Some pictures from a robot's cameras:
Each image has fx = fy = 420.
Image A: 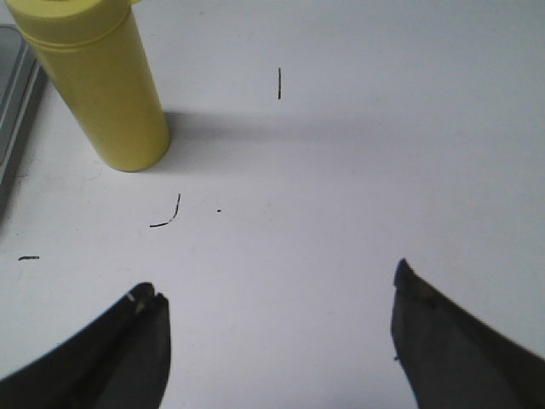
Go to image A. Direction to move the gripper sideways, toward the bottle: left.
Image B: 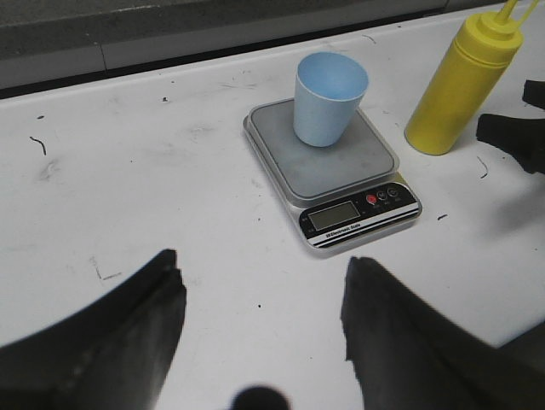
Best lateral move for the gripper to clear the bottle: left.
